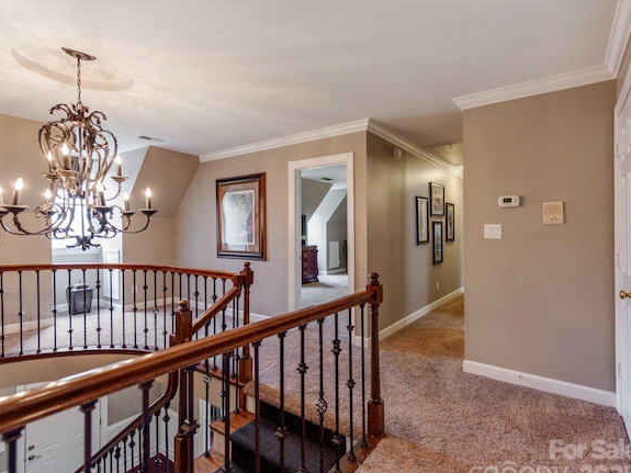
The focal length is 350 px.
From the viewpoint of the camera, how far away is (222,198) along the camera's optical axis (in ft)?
16.5

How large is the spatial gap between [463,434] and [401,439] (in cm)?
40

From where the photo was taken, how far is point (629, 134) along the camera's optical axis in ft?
6.43

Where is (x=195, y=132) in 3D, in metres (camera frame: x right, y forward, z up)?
(-1.39, 4.07, 1.21)

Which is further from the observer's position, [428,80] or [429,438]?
[428,80]

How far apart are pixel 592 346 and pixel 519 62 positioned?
208 centimetres

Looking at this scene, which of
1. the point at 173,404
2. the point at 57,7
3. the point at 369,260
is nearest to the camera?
the point at 57,7

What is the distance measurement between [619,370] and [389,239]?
225 centimetres

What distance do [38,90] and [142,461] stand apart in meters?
3.18

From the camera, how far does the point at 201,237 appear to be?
211 inches

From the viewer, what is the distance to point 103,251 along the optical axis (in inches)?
220

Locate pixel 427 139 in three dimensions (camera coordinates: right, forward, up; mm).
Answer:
(1378, 4358, 1192)

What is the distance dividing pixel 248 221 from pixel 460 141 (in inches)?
114

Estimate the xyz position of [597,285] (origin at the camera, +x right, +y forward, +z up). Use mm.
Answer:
(2021, 2536, -354)

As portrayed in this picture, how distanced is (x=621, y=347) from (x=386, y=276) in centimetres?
210

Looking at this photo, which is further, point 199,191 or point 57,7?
point 199,191

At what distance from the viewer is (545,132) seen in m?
2.72

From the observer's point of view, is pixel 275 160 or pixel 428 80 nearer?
pixel 428 80

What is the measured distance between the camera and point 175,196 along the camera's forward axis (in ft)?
18.0

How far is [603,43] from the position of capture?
220cm

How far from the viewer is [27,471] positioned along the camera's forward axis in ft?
14.7

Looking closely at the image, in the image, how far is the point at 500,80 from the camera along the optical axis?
2698 mm

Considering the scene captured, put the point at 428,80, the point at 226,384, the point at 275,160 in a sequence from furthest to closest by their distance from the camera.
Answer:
the point at 275,160 → the point at 428,80 → the point at 226,384
